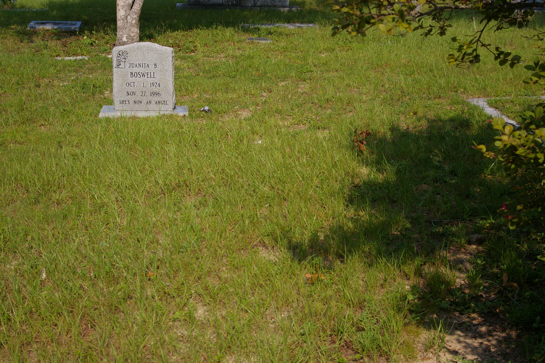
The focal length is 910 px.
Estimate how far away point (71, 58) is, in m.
10.173
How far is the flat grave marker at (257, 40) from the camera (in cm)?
1161.3
